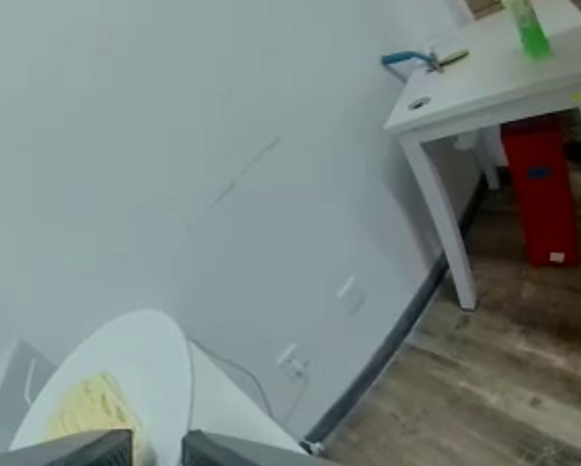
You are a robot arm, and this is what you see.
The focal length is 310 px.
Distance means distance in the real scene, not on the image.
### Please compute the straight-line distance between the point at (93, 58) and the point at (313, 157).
671mm

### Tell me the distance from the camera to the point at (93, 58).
615mm

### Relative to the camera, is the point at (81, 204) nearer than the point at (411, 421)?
Yes

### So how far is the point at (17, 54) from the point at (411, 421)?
1603mm

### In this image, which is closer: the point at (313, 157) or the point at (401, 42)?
The point at (313, 157)

